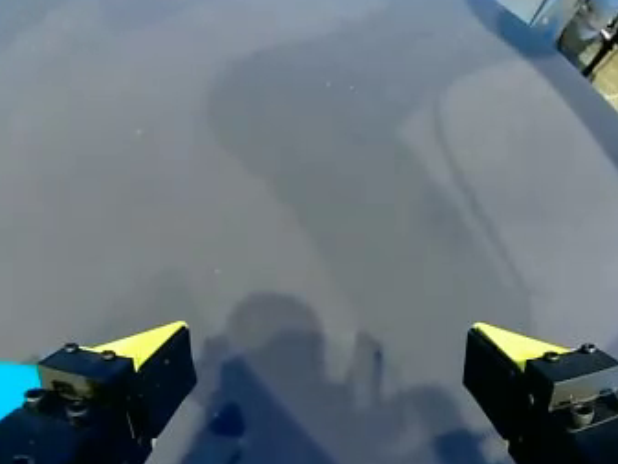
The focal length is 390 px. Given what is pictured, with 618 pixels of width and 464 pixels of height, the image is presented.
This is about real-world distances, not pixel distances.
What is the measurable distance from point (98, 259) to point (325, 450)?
22.5cm

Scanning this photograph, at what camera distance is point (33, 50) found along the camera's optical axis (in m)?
0.349

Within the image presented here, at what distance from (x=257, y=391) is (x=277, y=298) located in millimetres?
71

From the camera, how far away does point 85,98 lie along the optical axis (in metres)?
0.328

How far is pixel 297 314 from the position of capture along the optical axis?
0.277 meters

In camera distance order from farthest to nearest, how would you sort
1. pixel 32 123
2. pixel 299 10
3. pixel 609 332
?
pixel 299 10
pixel 32 123
pixel 609 332

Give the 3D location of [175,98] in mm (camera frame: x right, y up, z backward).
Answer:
(-126, 121, -330)

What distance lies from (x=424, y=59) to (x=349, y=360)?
29.7 cm

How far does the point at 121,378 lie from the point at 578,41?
1.840 metres

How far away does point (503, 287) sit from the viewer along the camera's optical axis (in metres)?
0.287

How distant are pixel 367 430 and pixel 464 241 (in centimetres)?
16.7

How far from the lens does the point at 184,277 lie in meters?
0.281

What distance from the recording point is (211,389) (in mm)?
257

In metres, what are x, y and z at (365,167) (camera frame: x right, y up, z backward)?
(0.047, 0.053, -0.315)

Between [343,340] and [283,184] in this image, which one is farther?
[283,184]

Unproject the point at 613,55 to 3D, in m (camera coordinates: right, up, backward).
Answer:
(1.649, 0.899, -1.452)

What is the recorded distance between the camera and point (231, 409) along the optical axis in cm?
25.3

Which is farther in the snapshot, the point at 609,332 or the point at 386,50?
the point at 386,50

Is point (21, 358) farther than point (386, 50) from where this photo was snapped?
No

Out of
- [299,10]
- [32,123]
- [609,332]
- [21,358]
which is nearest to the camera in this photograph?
[21,358]

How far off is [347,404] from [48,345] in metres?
0.239

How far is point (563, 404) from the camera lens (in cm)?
6.3

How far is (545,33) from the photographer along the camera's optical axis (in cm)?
70.4
